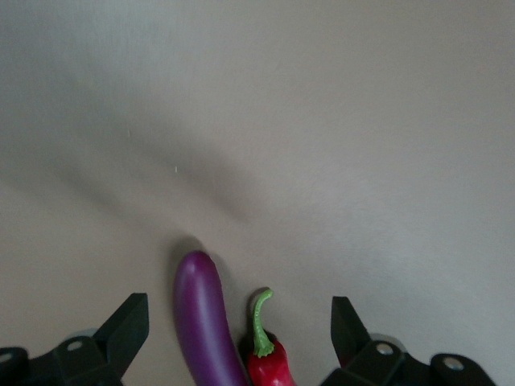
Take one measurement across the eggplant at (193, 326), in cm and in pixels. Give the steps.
Real size: about 3.9 cm
Endpoints: (176, 331), (226, 317)
Size in pixels = sqrt((226 - 176)^2 + (331 - 317)^2) = 52 px
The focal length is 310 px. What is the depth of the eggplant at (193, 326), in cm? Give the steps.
Distance = focal length * real size / size in pixels = 310 * 3.9 / 52 = 23.2 cm
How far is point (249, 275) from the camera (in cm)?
26.0
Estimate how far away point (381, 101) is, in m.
0.24
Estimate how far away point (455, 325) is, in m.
0.28
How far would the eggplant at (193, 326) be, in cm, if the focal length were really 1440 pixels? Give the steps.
Distance = focal length * real size / size in pixels = 1440 * 3.9 / 52 = 108.0 cm
